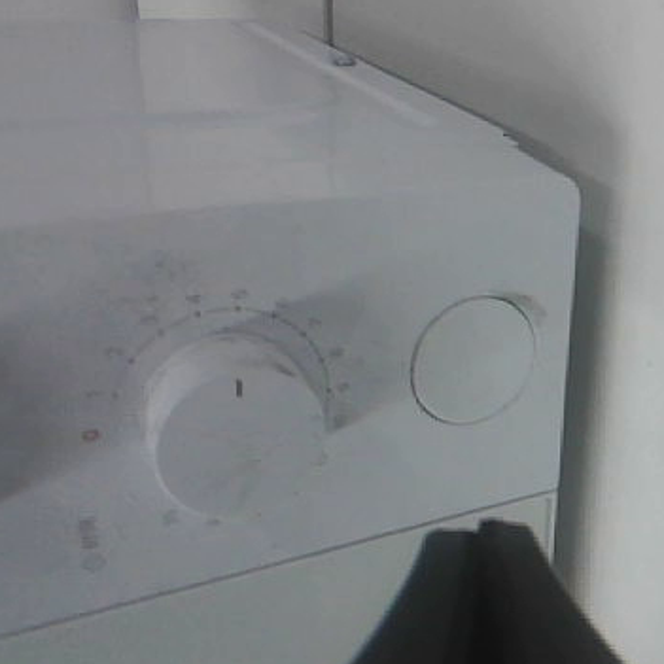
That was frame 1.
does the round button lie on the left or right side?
Right

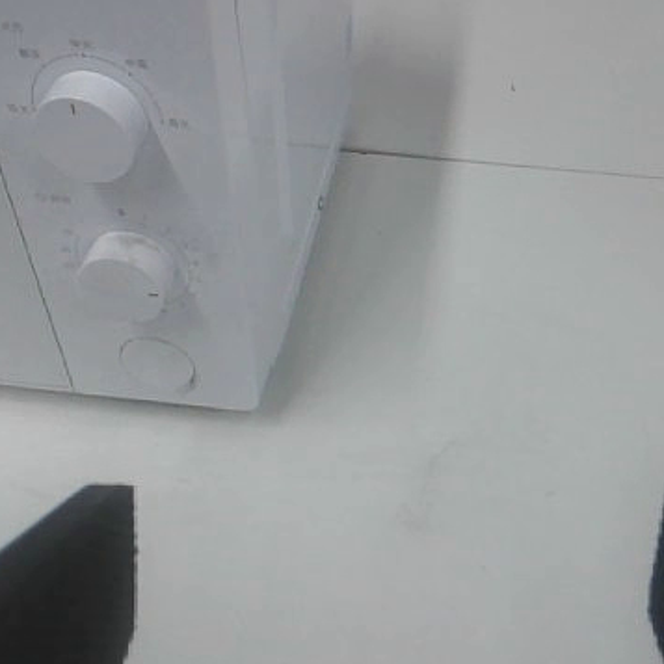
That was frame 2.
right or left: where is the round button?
Left

